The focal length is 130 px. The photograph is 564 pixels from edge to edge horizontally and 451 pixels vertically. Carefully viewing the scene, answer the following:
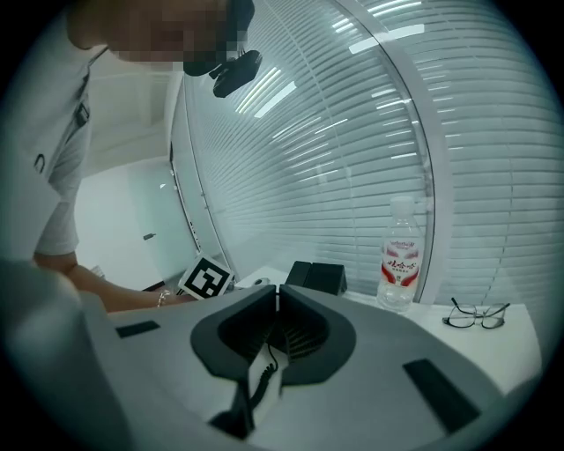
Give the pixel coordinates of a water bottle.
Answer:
(399, 256)

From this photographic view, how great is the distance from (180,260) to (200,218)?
194.9 centimetres

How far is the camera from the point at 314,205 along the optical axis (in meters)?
0.338

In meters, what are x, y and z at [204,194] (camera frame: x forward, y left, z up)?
(0.860, 0.554, 0.212)

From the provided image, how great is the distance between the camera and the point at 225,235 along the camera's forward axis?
0.843 metres

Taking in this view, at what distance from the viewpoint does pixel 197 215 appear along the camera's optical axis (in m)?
1.187

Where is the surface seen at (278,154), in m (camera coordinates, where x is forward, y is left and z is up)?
(0.356, 0.013, 0.199)

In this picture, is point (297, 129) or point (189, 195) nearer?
point (297, 129)

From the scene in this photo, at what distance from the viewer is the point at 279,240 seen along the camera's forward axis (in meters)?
0.488

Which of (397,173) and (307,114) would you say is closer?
(397,173)

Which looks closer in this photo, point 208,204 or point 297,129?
point 297,129

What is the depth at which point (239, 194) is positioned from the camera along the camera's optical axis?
0.563 metres

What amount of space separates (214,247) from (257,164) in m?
0.973

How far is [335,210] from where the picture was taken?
0.301 metres

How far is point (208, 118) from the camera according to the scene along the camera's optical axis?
0.549m

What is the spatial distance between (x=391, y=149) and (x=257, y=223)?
488 mm

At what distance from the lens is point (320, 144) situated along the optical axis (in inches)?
10.49

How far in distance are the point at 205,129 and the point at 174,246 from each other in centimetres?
257.2
